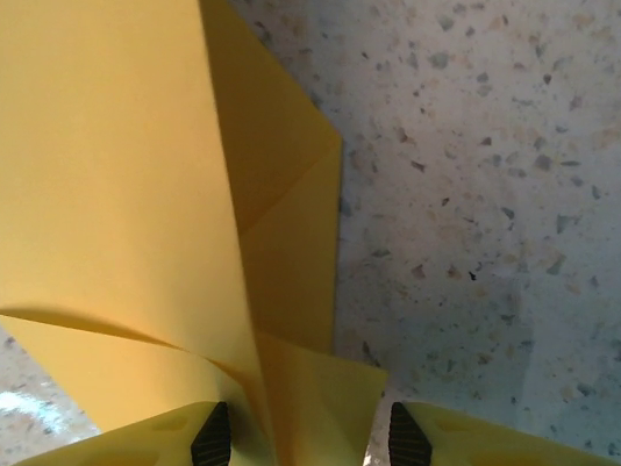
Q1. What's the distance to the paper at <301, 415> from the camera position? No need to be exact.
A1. approx. 0.09 m

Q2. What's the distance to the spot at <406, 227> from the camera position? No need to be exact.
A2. approx. 0.10 m

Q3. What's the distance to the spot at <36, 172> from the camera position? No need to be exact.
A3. approx. 0.10 m

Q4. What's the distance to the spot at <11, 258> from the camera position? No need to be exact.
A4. approx. 0.12 m

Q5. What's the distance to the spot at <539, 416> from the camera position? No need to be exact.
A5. approx. 0.10 m

